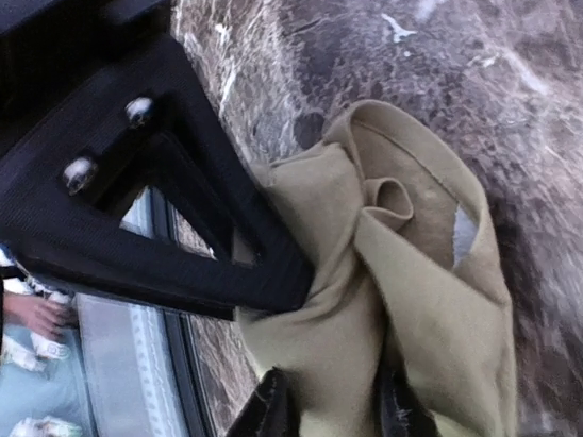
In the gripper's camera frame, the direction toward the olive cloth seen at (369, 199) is up.
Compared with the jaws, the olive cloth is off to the right.
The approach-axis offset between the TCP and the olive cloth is three centimetres.
